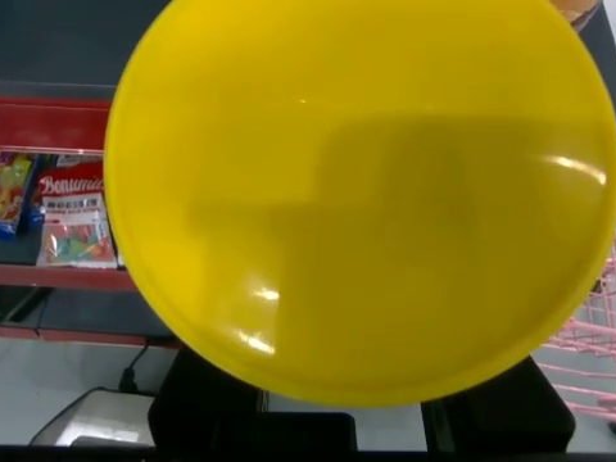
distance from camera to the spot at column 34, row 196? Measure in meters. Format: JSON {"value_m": 0.693}
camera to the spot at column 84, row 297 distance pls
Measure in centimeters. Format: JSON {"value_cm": 106.7}
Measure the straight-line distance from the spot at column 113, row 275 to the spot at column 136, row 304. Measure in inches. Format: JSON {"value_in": 17.2}
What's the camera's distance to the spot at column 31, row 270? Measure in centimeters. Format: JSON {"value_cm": 66.5}
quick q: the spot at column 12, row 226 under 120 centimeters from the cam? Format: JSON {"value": true}
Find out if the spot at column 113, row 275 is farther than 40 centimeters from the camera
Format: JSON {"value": true}
